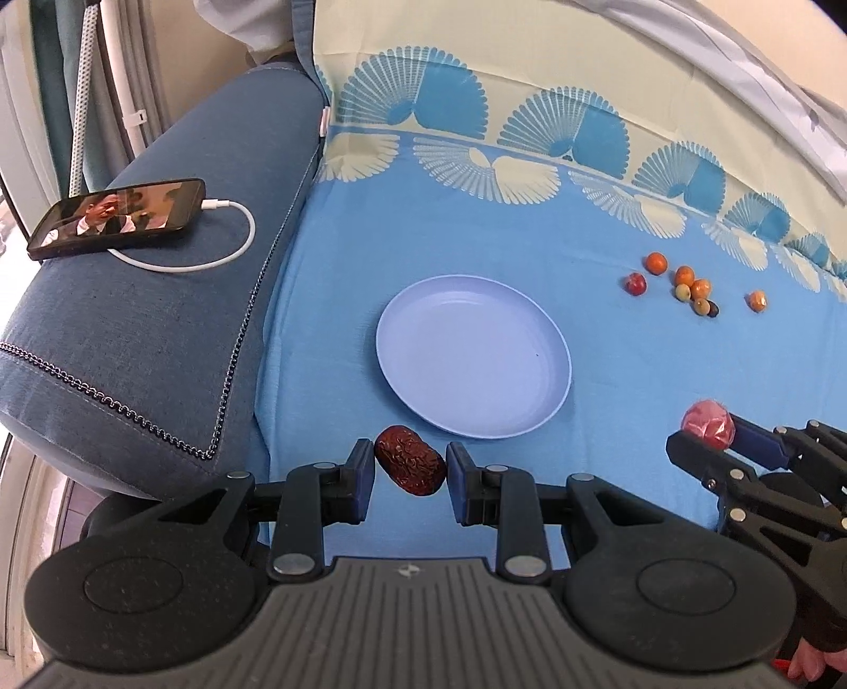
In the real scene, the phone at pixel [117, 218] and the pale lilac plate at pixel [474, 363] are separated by 35 cm, point to point.
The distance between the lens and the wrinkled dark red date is 13 cm.
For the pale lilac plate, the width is 20 cm.
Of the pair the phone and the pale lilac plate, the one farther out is the pale lilac plate.
